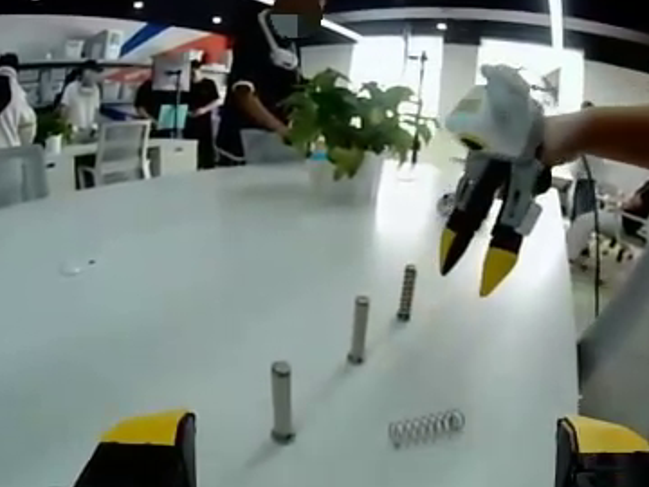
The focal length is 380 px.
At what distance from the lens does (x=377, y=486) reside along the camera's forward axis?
0.19 meters

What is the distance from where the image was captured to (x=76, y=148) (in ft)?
7.91

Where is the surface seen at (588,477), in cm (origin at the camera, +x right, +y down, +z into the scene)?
(5.8, 5.5, 6.0)

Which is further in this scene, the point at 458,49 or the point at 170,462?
the point at 458,49

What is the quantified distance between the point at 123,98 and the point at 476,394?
4.96m

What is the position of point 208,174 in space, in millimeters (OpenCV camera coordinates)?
(-418, -242, 1301)

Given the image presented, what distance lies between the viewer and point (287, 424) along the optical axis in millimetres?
223

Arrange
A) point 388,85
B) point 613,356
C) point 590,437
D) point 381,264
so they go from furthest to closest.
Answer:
point 388,85, point 381,264, point 613,356, point 590,437

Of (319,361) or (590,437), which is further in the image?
(319,361)

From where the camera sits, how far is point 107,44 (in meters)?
3.77

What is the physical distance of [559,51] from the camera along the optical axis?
3837 millimetres

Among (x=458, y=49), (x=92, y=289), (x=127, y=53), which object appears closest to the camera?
(x=92, y=289)

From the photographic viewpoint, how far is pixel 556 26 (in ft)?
11.04

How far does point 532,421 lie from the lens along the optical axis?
0.23 meters

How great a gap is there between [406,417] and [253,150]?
58.00 inches

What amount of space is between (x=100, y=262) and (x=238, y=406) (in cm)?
36.4

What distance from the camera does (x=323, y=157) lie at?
942 millimetres

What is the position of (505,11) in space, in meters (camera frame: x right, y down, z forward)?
(2.078, -2.849, 3.624)

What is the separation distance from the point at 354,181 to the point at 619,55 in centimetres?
502.1

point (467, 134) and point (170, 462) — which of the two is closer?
point (170, 462)

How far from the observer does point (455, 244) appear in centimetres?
35.6

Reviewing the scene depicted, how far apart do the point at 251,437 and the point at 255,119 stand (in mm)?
1444

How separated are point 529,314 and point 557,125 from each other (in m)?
0.23
